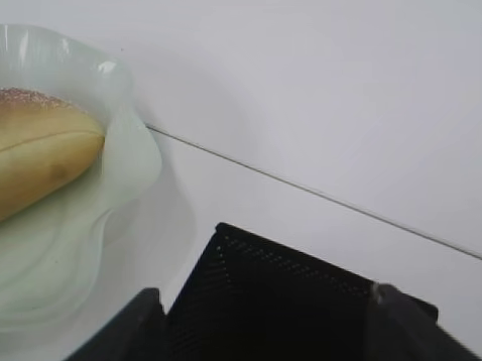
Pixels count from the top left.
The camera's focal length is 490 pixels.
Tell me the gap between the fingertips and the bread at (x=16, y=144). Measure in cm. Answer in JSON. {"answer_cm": 19.2}
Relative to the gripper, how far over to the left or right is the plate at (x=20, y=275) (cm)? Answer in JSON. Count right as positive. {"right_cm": -12.9}
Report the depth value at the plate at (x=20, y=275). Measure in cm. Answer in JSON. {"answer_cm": 27.1}
